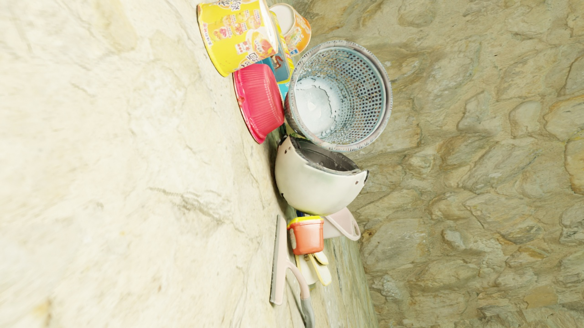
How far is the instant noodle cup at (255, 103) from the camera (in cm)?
91.2
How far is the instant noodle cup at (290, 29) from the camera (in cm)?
134.2
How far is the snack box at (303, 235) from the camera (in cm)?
94.0
